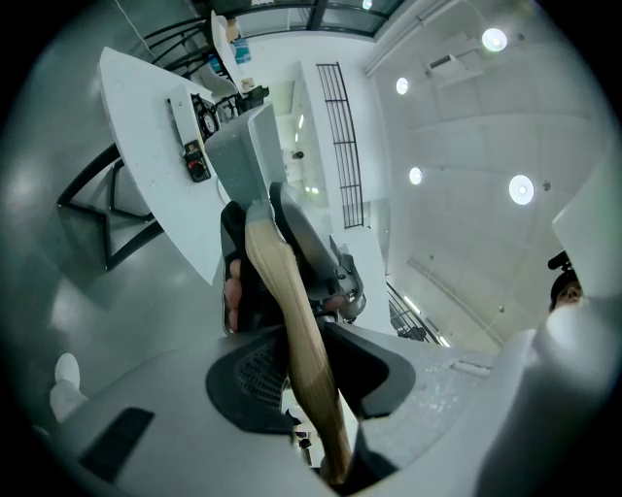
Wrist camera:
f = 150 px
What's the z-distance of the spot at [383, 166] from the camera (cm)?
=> Estimated at 395.9 cm.
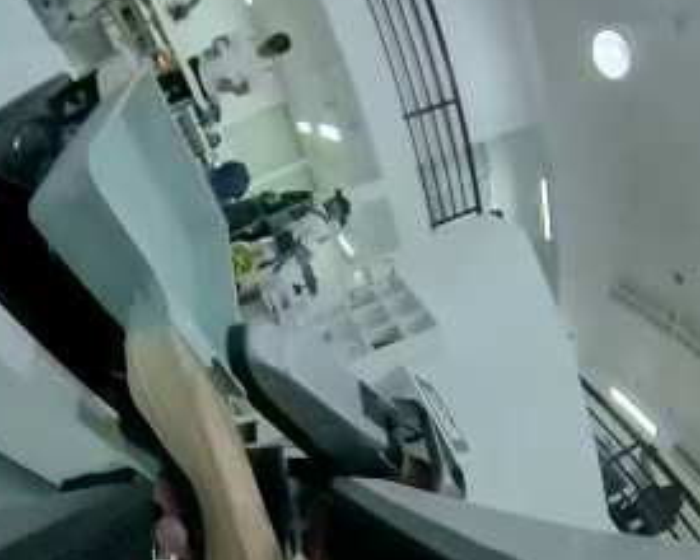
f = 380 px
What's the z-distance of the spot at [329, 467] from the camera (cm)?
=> Estimated at 15.6 cm.
